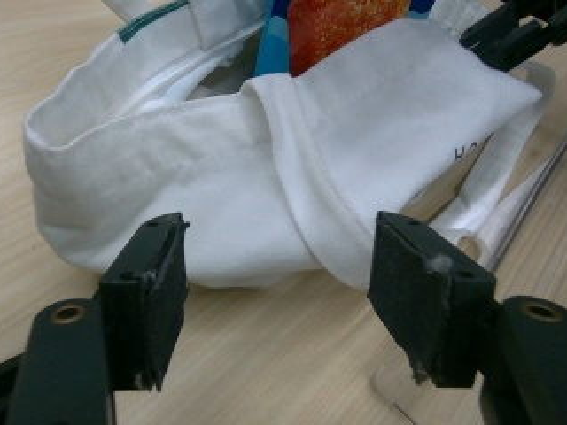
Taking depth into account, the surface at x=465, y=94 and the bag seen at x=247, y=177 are 114 millimeters apart.
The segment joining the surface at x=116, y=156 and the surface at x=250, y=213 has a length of 59 millimeters.
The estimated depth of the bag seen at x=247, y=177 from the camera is 173 millimeters.
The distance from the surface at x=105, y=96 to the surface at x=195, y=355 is 115 millimeters.
